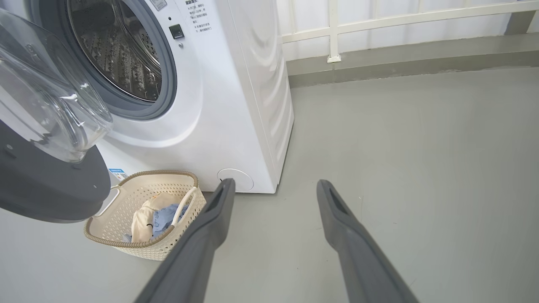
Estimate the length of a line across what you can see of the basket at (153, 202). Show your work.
Actual span ≈ 22.5 cm
Opposite edges: (119, 249), (176, 171)
Span in the image = √((176 − 119)² + (249 − 171)²) = 97 px
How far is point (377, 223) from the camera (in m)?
0.462
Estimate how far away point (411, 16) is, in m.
0.869
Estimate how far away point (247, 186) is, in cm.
57.5
